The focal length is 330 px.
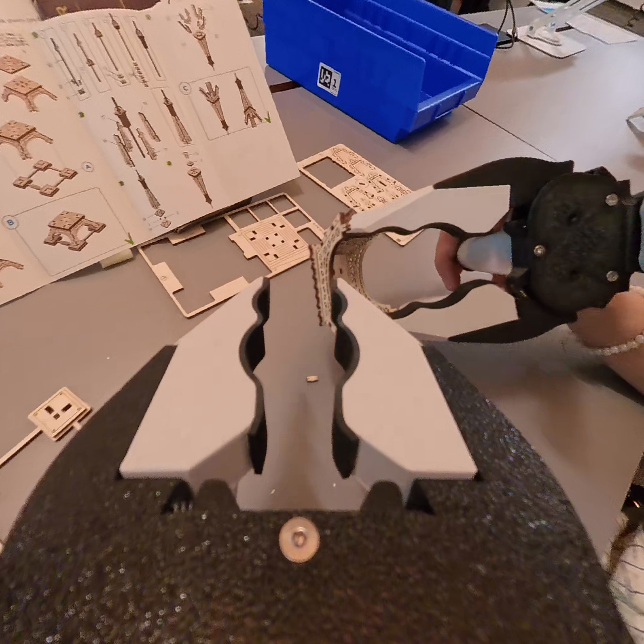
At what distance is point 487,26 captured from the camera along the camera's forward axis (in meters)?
0.896

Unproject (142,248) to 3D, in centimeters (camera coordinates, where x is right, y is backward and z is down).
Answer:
(-16.2, -28.0, -6.6)

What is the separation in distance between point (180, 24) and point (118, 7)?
0.047 metres

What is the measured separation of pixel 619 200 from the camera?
181 mm

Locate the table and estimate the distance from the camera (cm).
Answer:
[60, 331], 22.8 cm

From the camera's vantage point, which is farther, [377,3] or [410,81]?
[377,3]

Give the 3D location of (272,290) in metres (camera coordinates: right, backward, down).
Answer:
(-0.046, -0.288, -0.028)

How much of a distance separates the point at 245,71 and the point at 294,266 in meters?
0.191

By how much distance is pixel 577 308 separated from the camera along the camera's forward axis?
19.2cm

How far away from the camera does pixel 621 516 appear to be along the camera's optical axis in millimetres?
289

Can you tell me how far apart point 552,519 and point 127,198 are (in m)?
0.324

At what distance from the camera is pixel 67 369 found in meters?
0.215

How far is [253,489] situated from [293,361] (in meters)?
0.093

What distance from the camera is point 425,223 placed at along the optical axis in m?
0.185

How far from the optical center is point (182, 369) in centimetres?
8.5

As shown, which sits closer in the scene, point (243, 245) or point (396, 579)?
point (396, 579)

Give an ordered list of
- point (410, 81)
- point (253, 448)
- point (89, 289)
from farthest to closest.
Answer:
1. point (410, 81)
2. point (89, 289)
3. point (253, 448)

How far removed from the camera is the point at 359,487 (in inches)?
8.65
